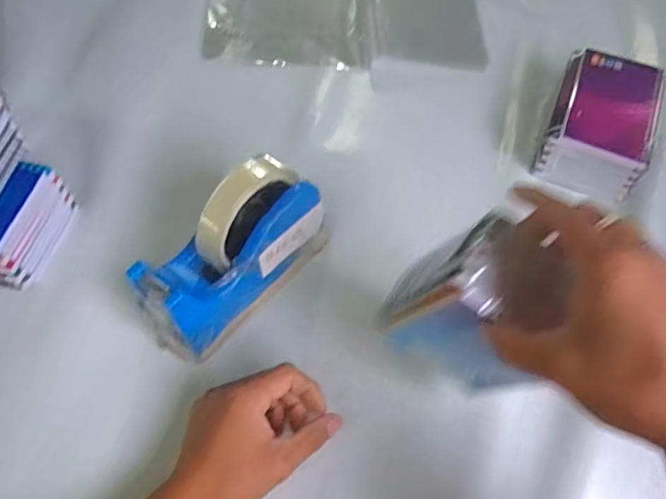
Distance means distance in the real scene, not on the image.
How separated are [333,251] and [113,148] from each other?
0.236 meters

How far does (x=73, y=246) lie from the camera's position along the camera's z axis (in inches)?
19.21

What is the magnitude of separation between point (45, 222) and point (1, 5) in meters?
0.296

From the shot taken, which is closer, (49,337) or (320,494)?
(320,494)

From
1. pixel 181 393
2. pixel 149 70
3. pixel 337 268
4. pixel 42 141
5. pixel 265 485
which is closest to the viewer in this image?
pixel 265 485

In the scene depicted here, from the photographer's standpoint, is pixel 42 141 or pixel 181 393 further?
pixel 42 141

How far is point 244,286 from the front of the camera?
423 millimetres

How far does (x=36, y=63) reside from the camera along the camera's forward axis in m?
0.591

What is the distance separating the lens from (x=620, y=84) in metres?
0.512

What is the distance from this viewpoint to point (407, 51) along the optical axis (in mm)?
606

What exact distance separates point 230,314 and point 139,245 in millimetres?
125

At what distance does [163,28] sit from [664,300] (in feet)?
1.889

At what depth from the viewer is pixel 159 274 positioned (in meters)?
0.391

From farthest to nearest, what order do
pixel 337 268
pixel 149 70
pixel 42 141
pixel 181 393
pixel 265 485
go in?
pixel 149 70, pixel 42 141, pixel 337 268, pixel 181 393, pixel 265 485

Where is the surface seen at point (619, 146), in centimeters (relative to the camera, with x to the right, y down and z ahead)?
(26.1, -9.3, 47.8)

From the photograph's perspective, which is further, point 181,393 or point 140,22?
point 140,22

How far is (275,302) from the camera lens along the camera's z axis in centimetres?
45.6

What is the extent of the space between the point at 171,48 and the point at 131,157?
0.148 metres

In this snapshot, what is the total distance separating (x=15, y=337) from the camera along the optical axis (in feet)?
1.464

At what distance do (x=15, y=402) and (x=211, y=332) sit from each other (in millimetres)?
158

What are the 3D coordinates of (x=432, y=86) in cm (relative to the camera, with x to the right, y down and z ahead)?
(11.1, -17.7, 59.6)

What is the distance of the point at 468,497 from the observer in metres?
0.365

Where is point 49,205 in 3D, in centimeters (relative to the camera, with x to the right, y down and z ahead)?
(-23.4, -3.5, 46.9)
